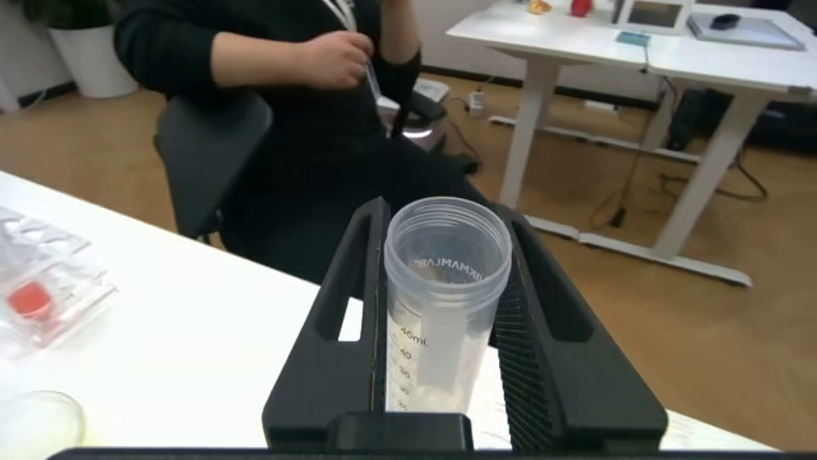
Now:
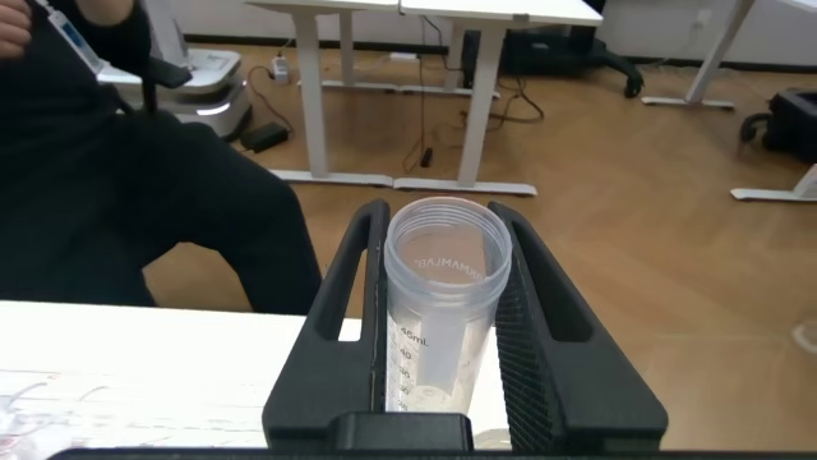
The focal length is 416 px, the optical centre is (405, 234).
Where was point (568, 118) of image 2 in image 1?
[802, 202]
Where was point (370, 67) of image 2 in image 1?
[562, 112]
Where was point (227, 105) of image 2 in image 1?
[429, 131]
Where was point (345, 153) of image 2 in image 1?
[530, 196]
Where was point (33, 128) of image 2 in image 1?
[339, 144]
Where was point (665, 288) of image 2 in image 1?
out of view
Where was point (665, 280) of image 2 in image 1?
out of view
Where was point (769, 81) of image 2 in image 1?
out of view
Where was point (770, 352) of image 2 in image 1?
out of view
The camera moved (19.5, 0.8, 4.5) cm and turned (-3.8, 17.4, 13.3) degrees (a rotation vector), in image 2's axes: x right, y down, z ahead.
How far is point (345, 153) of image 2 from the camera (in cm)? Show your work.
In image 1: (530, 196)
Lens distortion: small
Without the rotation = (530, 196) rotated by (3.8, -17.4, -13.3) degrees = (387, 157)
Shift in x = 387 − 345 = 42 px
Pixels from centre = 387 − 405 = -18 px
Depth = (focal length × move right − pixels from centre × move ahead) / shift = (416 × 19.5 − (-18) × 4.5) / 42 = (8112 − (-81)) / 42 = 8193 / 42 = 195.1 cm
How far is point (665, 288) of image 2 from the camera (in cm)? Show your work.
In image 1: out of view, so can't triangulate
Estimated depth ≈ 138.3 cm
